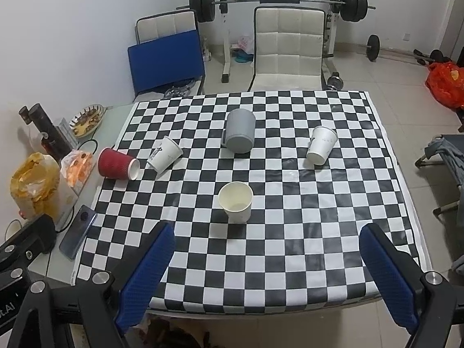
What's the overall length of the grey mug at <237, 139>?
5.1 inches end to end.

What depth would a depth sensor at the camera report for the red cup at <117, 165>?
Close to 24.0 inches.

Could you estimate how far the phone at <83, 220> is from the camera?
Around 22.0 inches.

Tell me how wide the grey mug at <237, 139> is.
About 3.3 inches across.

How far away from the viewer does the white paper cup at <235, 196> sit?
The camera is 21.1 inches from the white paper cup at <235, 196>.

